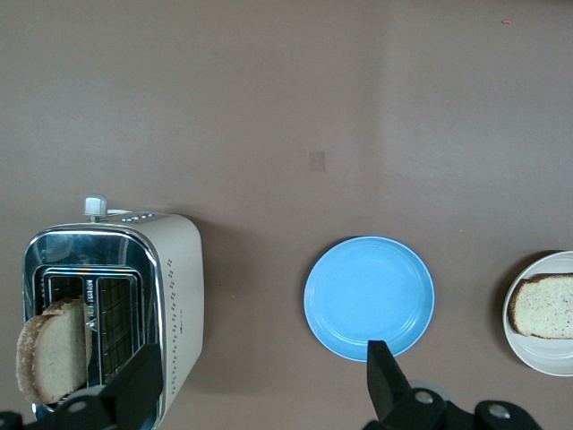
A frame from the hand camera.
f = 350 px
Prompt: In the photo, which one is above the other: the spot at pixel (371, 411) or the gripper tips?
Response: The gripper tips.

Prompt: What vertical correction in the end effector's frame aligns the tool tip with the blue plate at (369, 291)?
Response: Down: 0.084 metres.

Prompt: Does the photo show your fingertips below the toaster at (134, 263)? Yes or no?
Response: Yes.

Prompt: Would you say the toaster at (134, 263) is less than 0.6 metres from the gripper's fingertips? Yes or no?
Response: Yes.

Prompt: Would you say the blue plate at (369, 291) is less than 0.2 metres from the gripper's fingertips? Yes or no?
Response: No.

